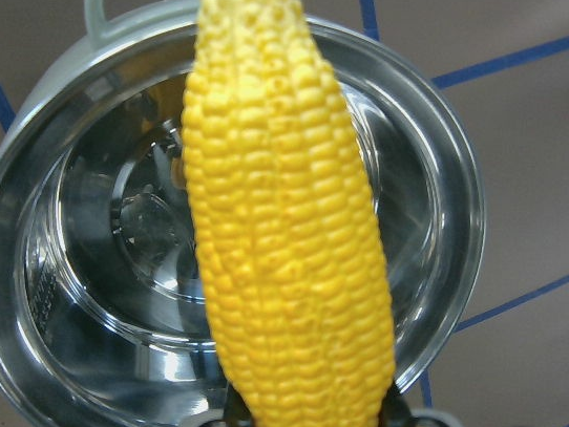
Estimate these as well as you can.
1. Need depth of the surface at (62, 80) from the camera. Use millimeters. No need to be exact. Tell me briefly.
Somewhere near 173 millimeters.
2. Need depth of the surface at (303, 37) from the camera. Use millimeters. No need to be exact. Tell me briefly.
Somewhere near 100 millimeters.
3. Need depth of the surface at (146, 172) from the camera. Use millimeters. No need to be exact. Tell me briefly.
Somewhere near 278 millimeters.
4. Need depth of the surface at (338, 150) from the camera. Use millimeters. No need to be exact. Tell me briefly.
Somewhere near 104 millimeters.
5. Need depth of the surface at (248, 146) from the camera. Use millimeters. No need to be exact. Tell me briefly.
Somewhere near 99 millimeters.
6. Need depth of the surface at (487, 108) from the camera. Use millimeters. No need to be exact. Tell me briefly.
Somewhere near 380 millimeters.
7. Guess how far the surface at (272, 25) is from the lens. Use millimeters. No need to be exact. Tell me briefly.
Depth: 98 millimeters.
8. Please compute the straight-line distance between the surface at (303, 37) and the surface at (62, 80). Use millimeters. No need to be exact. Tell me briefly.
About 112 millimeters apart.
